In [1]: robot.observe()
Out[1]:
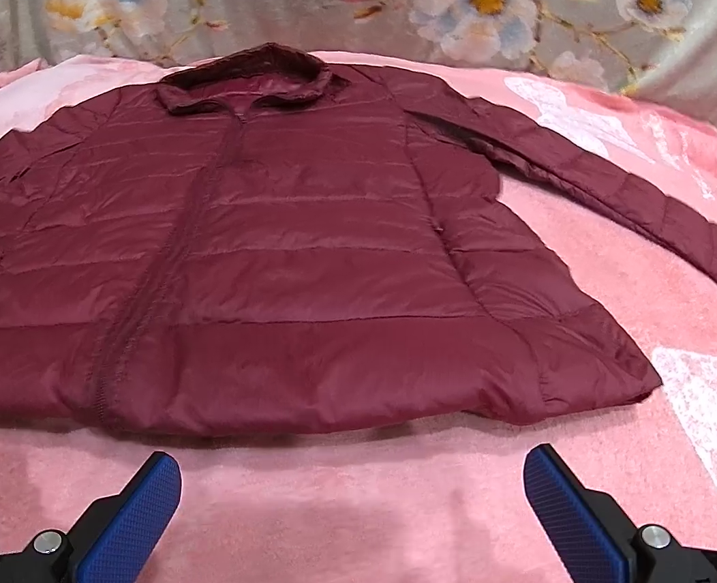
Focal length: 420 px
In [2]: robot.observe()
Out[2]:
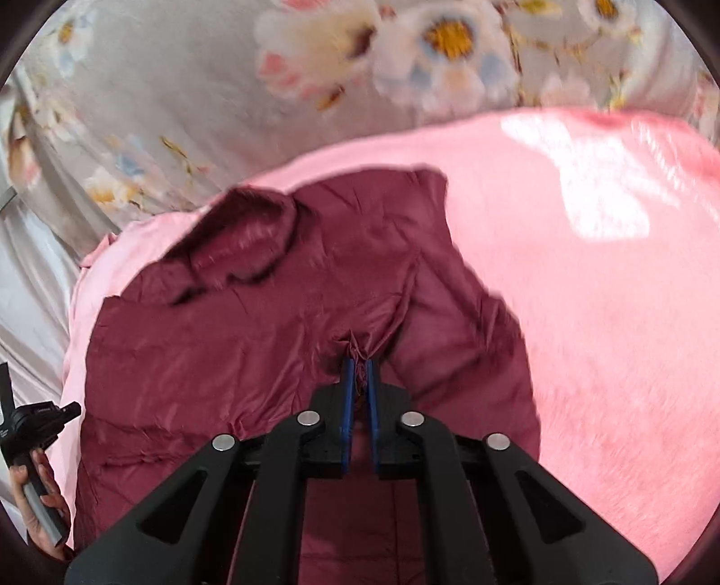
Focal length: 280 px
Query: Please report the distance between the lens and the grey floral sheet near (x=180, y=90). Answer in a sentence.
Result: As far as I can tell, the grey floral sheet near (x=180, y=90) is 0.262 m from the camera.
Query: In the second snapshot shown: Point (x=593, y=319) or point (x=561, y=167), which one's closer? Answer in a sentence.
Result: Between point (x=561, y=167) and point (x=593, y=319), the one closer to the camera is point (x=593, y=319).
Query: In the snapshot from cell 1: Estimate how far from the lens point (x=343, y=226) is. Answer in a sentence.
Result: The picture puts point (x=343, y=226) at a depth of 0.270 m.
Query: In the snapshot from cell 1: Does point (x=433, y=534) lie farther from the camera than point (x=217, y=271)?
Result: no
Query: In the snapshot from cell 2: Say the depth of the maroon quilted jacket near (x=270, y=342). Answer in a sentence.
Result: Seen from the camera, the maroon quilted jacket near (x=270, y=342) lies at a depth of 0.203 m.
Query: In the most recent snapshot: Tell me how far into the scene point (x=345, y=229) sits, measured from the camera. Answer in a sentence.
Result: Point (x=345, y=229) appears at a camera distance of 0.231 m.
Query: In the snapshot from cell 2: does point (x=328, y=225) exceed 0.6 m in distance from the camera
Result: no
